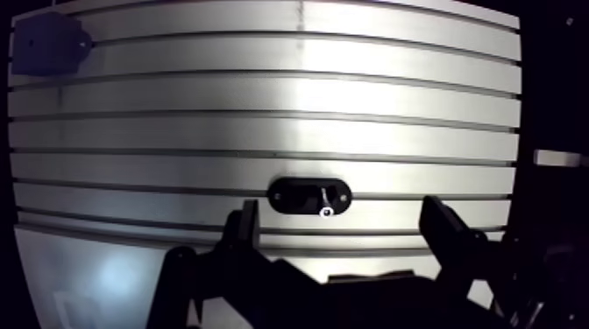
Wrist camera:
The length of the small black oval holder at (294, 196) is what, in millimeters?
It measures roughly 107 mm.
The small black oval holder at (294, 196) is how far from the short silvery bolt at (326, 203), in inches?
1.9 in or so.
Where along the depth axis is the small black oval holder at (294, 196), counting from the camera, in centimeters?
Looks like 41.0 cm.
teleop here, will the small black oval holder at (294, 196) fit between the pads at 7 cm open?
Yes.
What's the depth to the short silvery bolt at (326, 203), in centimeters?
Depth: 37.9 cm.
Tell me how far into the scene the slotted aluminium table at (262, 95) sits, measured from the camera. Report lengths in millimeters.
I'd estimate 402 mm.
